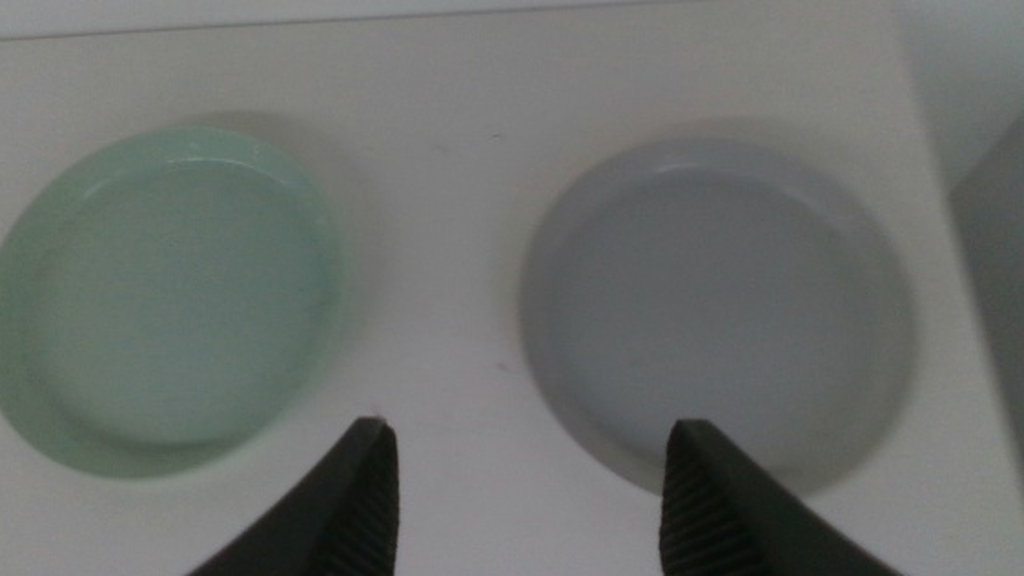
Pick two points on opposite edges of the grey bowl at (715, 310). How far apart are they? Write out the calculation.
Actual size ≈ 19.1 cm
Edge pixels: (519, 310), (915, 319)
Size in the image = √((915 − 519)² + (319 − 310)²) = 396 px
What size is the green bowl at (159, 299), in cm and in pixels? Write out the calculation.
Actual size ≈ 19.1 cm
Edge pixels: (25, 439), (298, 166)
Size in the image = √((298 − 25)² + (439 − 166)²) = 386 px
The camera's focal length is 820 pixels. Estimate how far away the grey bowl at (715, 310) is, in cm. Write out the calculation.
Depth = focal length × actual size / size in the image = 820 × 19.1 / 396 = 39.6 cm
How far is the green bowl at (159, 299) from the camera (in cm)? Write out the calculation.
Depth = focal length × actual size / size in the image = 820 × 19.1 / 386 = 40.6 cm
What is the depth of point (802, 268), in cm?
41.9
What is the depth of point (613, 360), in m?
0.41
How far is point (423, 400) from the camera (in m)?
0.41
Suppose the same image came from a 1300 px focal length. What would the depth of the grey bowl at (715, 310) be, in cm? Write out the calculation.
Depth = focal length × actual size / size in the image = 1300 × 19.1 / 396 = 62.7 cm
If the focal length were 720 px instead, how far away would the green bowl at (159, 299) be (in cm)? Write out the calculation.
Depth = focal length × actual size / size in the image = 720 × 19.1 / 386 = 35.6 cm
